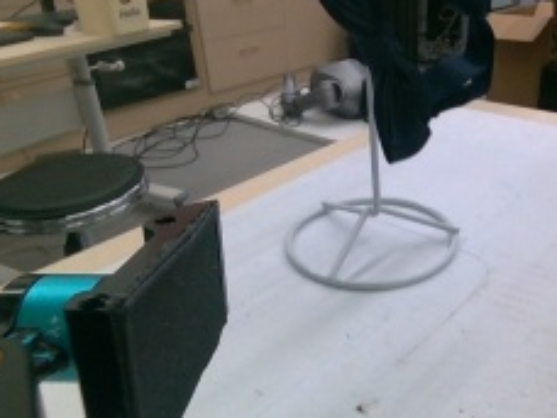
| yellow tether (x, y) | Not visible. |
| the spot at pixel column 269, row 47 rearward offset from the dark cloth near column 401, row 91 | 2.86 metres. |
